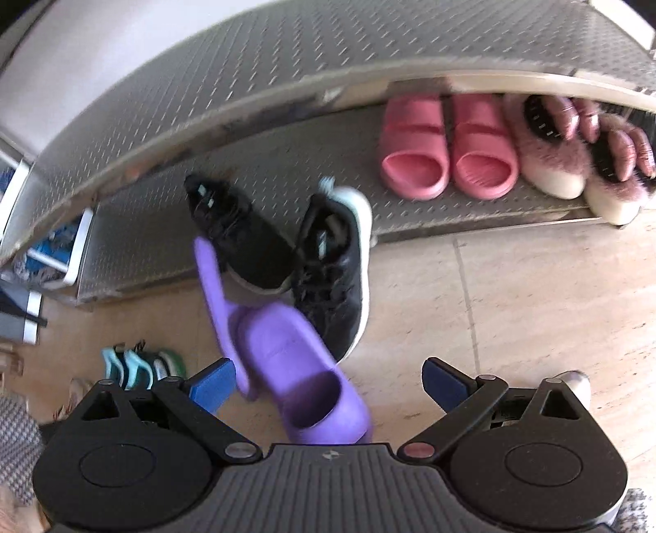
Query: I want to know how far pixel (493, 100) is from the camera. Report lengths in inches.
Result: 14.0 in
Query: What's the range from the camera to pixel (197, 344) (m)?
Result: 0.494 m
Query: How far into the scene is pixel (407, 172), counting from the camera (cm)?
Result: 40.7 cm
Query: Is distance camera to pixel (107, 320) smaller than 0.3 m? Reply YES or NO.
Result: NO
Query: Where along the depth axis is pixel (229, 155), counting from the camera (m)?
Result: 0.556 m
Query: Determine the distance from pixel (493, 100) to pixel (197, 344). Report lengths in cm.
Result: 63.7 cm
